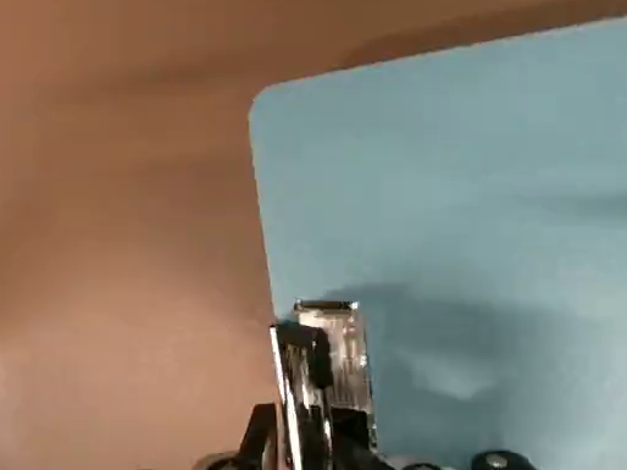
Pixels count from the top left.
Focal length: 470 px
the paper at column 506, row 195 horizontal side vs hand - Right.
